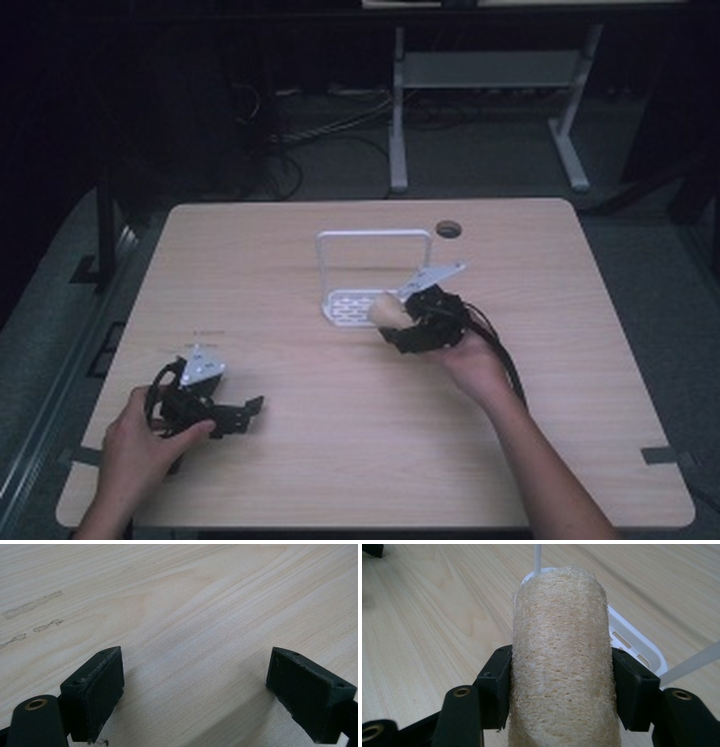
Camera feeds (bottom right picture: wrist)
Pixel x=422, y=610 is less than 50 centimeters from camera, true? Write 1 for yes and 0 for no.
1
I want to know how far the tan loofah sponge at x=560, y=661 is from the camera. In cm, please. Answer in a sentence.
It's about 5.8 centimeters away.
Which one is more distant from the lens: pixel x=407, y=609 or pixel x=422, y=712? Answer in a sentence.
Pixel x=407, y=609 lies farther out.
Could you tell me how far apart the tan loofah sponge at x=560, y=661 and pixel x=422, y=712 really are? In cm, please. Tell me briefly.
14.1 centimeters
